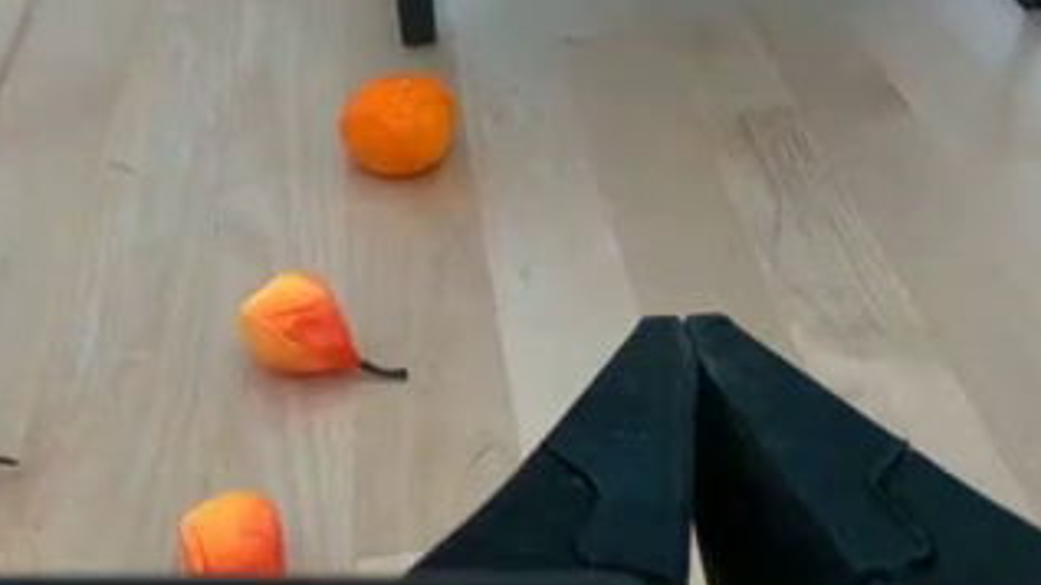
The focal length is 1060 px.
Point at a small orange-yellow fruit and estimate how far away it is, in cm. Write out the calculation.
Position in the image: (398, 110)
Endpoints: (343, 124), (454, 124)
Apparent size = 454 - 343 = 111 px
Real size ≈ 4.1 cm
Depth = focal length · real size / apparent size = 1060 · 4.1 / 111 = 39.2 cm
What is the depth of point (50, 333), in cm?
33.6
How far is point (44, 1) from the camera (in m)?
0.490
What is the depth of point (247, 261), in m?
0.364
